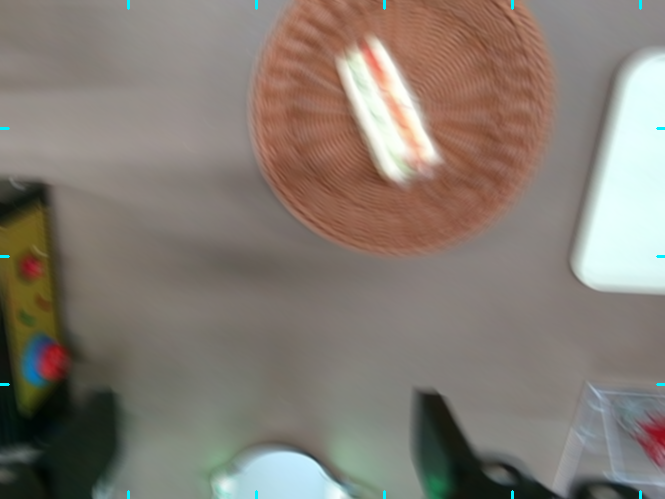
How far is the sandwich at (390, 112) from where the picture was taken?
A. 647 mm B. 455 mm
B
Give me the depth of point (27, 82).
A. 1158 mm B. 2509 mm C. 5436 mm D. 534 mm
D
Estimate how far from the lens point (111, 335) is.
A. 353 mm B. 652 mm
B
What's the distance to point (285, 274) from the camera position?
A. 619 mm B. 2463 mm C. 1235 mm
A
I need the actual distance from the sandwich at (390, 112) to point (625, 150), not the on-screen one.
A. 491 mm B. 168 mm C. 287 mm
C
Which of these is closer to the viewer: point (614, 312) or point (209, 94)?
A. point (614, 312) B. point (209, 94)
B
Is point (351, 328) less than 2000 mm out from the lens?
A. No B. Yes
B
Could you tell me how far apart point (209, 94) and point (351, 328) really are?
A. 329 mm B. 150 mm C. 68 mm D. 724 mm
A
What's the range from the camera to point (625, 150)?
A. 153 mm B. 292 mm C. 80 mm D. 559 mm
D
